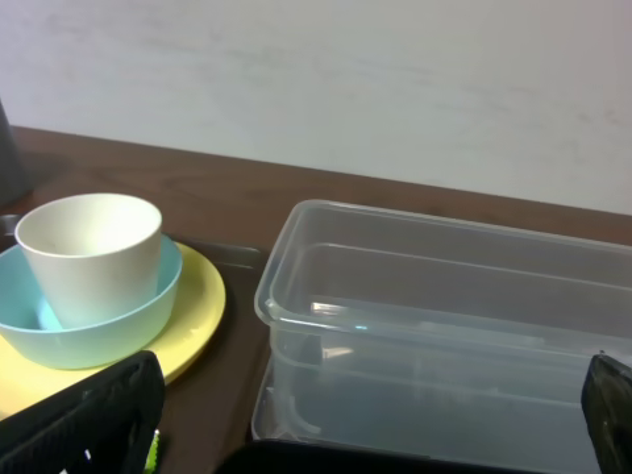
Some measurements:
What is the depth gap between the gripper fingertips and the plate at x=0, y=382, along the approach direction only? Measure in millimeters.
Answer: 120 mm
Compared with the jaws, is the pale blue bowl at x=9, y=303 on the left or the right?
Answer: Left
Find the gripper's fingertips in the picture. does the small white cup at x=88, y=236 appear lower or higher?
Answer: Higher
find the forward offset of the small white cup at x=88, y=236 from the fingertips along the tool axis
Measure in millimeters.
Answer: 181 mm
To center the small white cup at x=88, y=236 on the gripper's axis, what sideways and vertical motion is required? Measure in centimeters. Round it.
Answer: 18 cm left; 5 cm down
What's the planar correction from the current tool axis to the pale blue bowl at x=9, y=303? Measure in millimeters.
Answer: 226 mm left; 79 mm down
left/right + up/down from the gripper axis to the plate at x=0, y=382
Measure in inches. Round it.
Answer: 9 in left; 4 in down
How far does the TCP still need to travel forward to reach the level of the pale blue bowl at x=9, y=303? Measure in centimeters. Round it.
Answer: 15 cm
